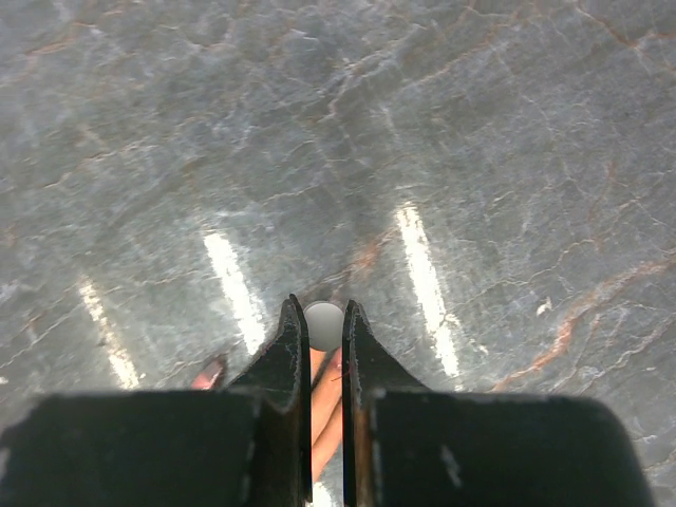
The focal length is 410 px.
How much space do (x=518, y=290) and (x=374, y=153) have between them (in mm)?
102

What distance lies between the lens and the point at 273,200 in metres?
0.209

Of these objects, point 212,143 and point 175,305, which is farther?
point 175,305

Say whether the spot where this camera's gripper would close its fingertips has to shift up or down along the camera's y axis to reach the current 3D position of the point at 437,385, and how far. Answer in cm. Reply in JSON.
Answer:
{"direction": "down", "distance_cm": 5.2}

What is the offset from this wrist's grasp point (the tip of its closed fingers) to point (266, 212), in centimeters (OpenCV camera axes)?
(-3.3, -4.2, 6.2)

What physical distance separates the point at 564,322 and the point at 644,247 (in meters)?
0.053

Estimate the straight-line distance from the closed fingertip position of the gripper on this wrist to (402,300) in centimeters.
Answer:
7.8

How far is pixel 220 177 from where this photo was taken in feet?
0.682

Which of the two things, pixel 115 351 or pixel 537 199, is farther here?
pixel 115 351

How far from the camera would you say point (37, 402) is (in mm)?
246

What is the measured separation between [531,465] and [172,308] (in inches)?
8.73

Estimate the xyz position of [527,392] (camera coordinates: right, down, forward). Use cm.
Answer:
(10.6, 7.6, 22.7)

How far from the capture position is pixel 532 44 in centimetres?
18.6

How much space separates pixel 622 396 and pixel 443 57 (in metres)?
0.203

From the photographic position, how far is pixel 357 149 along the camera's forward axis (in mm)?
201

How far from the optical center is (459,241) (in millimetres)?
209

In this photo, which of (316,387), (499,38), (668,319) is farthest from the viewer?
(668,319)

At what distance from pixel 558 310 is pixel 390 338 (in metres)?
0.089

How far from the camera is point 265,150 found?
8.01 inches

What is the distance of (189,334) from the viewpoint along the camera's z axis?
23.0cm

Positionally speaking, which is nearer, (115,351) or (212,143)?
(212,143)

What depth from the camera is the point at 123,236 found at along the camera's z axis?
0.218 meters

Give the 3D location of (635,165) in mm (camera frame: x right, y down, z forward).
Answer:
(143, -43, 195)

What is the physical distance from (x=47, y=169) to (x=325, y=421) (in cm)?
19.7

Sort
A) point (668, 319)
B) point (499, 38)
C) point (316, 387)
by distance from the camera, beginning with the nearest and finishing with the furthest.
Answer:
point (316, 387), point (499, 38), point (668, 319)

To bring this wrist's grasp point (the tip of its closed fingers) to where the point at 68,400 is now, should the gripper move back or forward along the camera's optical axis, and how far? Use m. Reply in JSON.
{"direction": "back", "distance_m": 0.114}

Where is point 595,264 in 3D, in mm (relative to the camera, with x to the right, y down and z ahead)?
(131, 5, 208)
